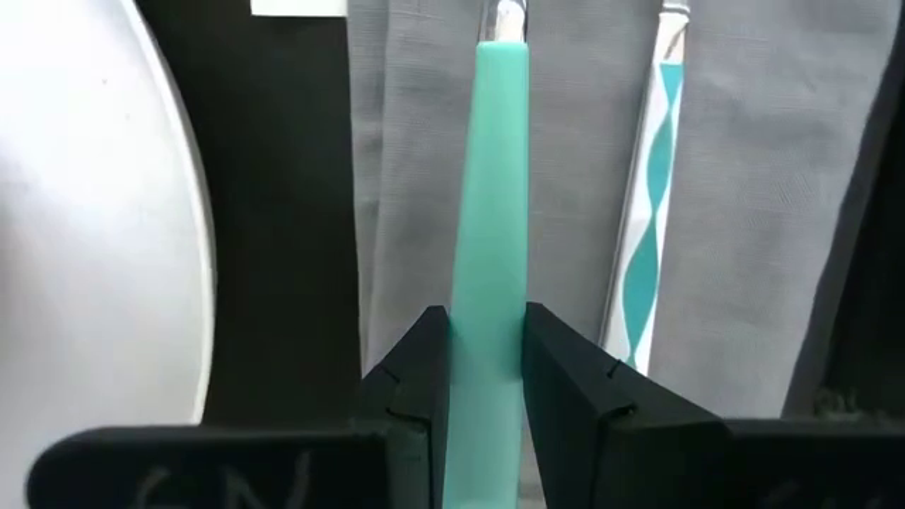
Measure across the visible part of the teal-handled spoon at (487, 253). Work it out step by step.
Real size ≈ 1.5 cm
Edge pixels: (456, 253), (527, 255)
Size in the image = √((527 - 456)² + (255 - 253)²) = 71 px
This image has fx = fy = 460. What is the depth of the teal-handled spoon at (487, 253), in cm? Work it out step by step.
Distance from the camera = focal length × real size / size in the image = 460 × 1.5 / 71 = 9.7 cm
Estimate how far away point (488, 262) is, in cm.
9.9
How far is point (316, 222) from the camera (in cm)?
12.4
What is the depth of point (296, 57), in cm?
11.5
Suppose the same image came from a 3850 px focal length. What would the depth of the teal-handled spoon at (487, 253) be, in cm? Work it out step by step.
Distance from the camera = focal length × real size / size in the image = 3850 × 1.5 / 71 = 81.3 cm
